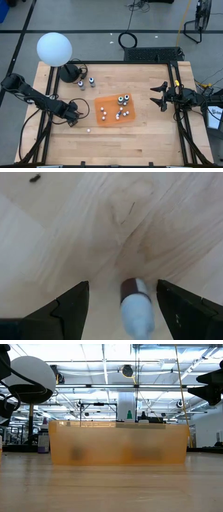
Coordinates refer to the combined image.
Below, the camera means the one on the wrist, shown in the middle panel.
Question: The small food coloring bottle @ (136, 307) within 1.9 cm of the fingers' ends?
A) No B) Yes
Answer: A) No

